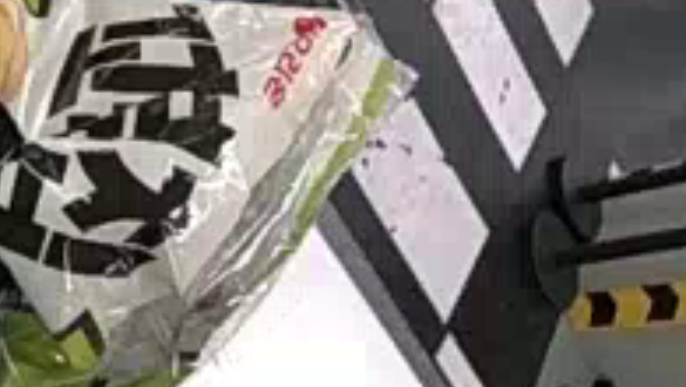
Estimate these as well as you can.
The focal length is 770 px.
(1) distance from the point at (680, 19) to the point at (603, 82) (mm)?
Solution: That's roughly 1614 mm.
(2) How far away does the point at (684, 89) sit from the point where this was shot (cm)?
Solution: Roughly 440 cm from the viewpoint.
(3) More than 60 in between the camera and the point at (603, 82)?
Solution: Yes.
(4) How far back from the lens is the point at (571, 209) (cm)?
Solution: Estimated at 279 cm.
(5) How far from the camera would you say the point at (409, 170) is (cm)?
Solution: Close to 208 cm.
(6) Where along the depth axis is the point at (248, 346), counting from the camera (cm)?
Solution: Maybe 50 cm.
